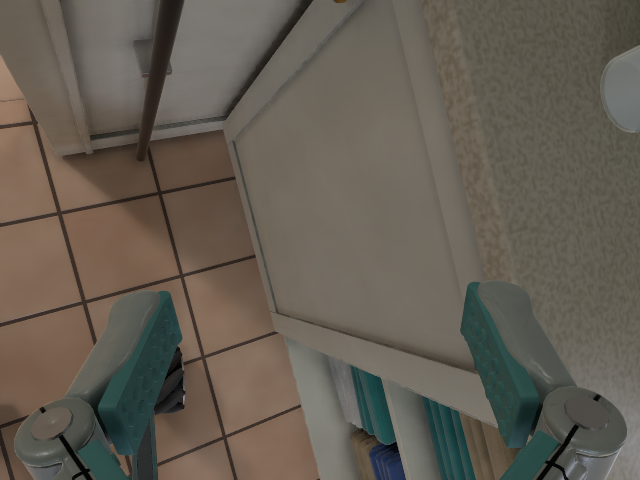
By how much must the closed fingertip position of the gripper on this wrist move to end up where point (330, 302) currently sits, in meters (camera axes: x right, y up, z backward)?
(0.017, -0.085, -0.669)

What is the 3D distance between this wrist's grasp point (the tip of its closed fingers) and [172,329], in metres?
0.035

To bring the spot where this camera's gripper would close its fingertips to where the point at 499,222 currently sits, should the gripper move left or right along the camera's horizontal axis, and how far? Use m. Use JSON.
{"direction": "right", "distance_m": 0.140}

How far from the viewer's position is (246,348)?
1.200 meters

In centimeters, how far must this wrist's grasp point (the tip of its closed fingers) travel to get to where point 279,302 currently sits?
94.7

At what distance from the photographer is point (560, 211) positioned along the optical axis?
1.307 feet

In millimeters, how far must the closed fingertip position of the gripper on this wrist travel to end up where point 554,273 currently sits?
334

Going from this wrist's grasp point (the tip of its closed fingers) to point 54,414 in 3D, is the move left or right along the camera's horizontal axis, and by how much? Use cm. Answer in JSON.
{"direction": "left", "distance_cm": 4.7}

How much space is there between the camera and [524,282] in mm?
380

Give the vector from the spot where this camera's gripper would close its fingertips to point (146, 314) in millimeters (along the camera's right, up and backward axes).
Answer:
(-38, 0, 12)

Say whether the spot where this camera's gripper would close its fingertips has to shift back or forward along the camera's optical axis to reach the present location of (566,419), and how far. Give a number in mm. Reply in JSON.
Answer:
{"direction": "back", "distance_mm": 39}

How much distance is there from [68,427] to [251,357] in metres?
1.158

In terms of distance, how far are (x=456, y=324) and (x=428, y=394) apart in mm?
120

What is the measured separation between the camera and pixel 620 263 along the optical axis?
42.3cm

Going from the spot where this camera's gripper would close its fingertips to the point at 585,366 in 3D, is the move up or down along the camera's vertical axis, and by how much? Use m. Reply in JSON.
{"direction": "down", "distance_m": 0.089}

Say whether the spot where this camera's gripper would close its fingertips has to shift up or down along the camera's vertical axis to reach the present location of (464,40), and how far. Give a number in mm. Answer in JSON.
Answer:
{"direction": "up", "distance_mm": 169}

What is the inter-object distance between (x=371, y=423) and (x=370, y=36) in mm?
812

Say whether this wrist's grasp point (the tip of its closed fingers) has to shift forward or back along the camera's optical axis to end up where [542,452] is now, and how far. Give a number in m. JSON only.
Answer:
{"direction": "back", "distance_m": 0.042}

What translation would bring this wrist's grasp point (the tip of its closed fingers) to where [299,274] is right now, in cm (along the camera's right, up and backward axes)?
(-3.8, -4.7, -77.2)

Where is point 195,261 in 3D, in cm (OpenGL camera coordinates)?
(-30.1, -5.2, -116.2)
